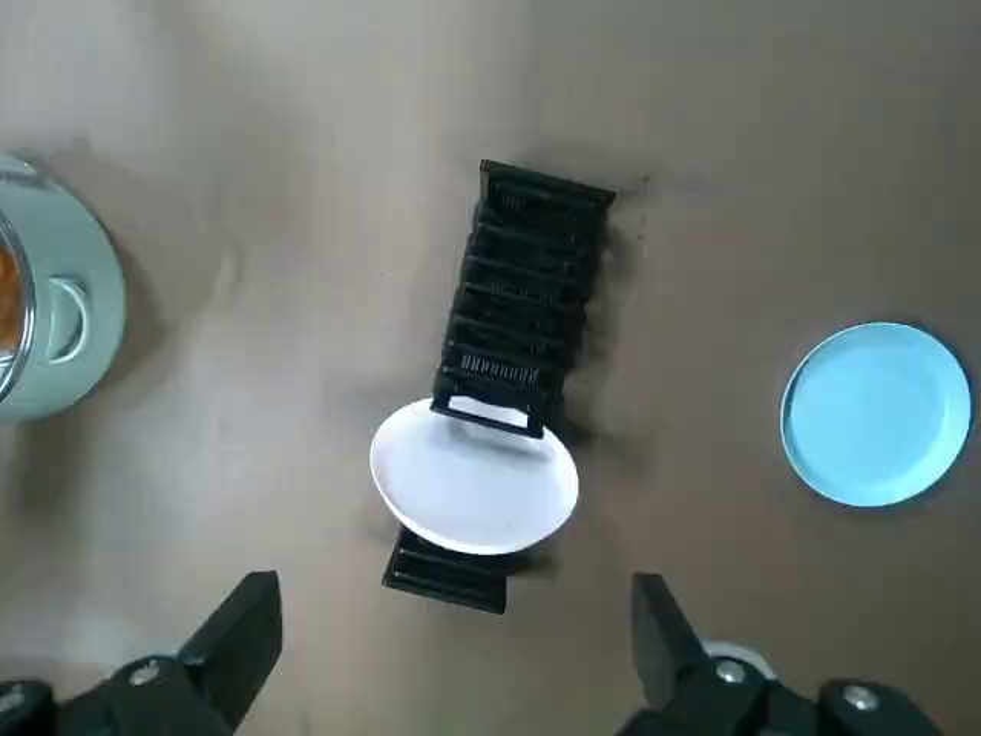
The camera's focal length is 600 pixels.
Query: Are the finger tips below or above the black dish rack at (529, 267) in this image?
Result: Below.
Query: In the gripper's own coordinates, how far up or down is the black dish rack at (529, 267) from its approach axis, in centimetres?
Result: Up by 10.4 centimetres.
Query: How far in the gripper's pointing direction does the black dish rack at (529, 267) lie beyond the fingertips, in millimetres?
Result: 419 millimetres.
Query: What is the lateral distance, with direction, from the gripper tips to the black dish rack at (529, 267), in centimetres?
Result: Right by 4.2 centimetres.
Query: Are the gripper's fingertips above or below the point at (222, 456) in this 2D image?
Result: Below.
